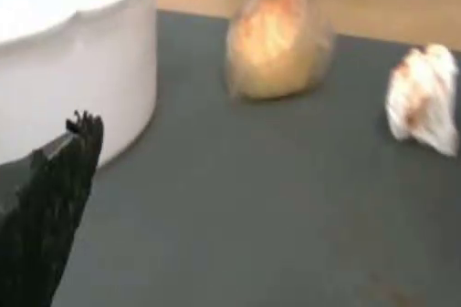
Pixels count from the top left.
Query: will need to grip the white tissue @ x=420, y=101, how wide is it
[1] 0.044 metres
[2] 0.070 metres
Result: [1]
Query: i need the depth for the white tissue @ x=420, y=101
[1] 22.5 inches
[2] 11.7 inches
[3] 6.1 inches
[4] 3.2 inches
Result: [2]
